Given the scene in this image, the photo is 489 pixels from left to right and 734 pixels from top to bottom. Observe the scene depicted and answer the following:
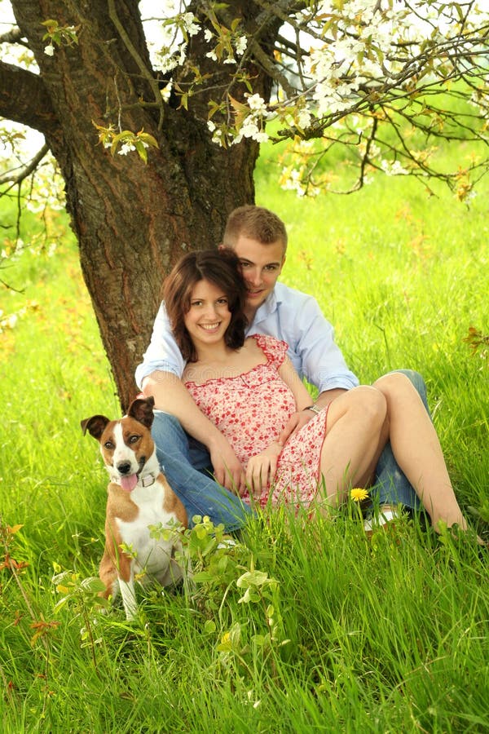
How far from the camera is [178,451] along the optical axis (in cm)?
321

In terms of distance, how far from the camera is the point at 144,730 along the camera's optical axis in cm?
226

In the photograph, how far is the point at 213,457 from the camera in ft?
10.7

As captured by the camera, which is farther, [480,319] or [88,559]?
[480,319]

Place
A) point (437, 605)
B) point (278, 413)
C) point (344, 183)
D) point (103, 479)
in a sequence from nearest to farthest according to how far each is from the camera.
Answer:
point (437, 605) < point (278, 413) < point (103, 479) < point (344, 183)

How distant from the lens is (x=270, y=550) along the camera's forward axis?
8.89 feet

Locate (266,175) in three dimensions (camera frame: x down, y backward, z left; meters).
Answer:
(-3.45, -14.02, -0.40)

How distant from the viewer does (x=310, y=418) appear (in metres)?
3.43

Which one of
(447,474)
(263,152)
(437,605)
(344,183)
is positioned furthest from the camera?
(263,152)

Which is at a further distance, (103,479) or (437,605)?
(103,479)

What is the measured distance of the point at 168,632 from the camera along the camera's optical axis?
2717 millimetres

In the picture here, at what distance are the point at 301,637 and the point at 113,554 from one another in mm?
820

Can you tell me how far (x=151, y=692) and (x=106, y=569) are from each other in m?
0.69

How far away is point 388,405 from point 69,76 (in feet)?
7.13

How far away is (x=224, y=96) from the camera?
3797 millimetres

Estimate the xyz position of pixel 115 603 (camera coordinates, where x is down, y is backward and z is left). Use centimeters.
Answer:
(89, -294, 49)

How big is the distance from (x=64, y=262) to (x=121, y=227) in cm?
851

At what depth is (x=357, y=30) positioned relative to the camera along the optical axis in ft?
8.34

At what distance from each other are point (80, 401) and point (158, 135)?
2782 mm

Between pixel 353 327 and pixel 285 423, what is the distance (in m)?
2.64

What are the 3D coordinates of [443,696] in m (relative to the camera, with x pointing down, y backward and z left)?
(0.81, -1.90, -0.49)

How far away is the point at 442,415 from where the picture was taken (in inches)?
156
